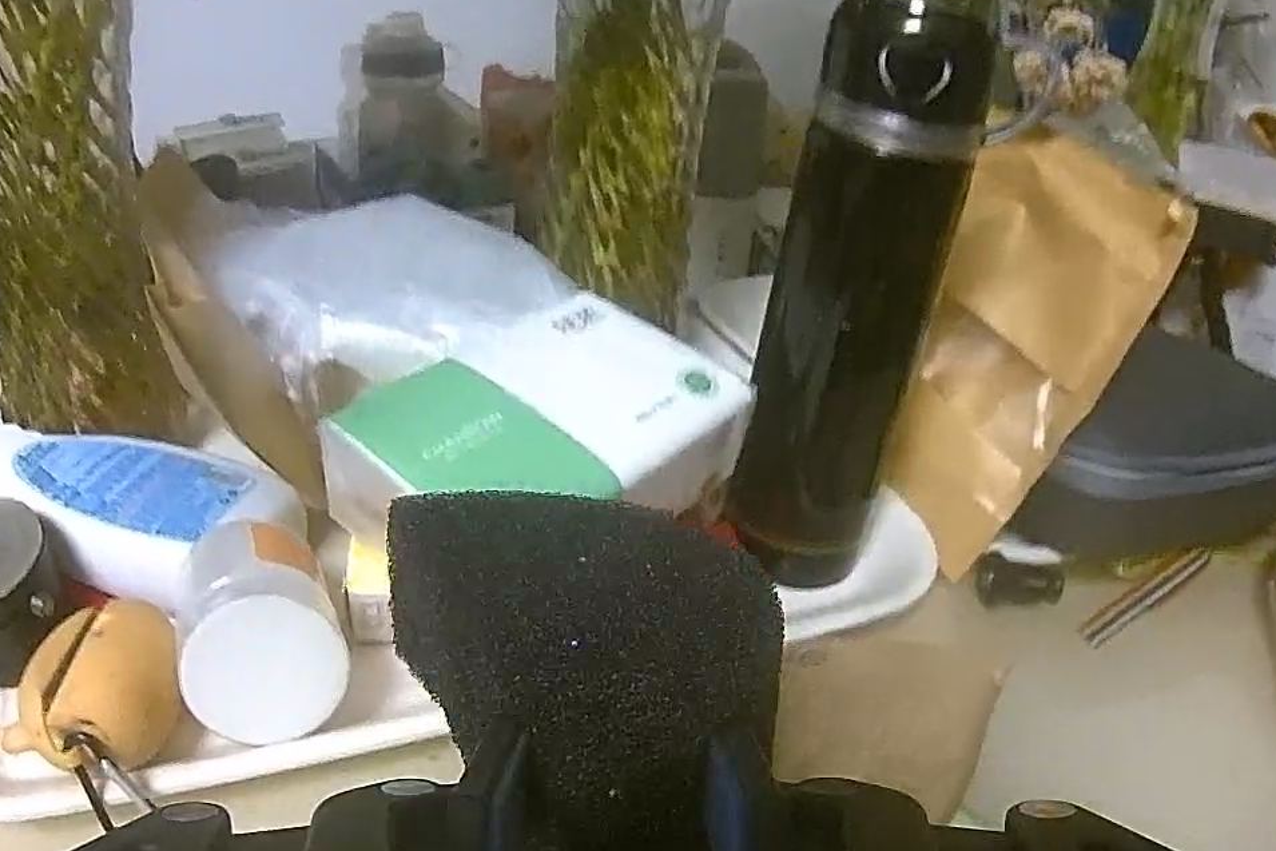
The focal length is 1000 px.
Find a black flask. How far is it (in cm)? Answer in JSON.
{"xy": [866, 319], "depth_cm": 35.1}
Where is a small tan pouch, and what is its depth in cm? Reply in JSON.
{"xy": [98, 687], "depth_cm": 26.2}
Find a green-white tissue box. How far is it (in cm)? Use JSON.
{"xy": [525, 426], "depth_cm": 32.7}
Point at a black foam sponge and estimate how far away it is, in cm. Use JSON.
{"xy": [585, 653], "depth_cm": 14.7}
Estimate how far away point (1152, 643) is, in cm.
41.4
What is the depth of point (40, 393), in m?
0.374
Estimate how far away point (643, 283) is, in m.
0.452
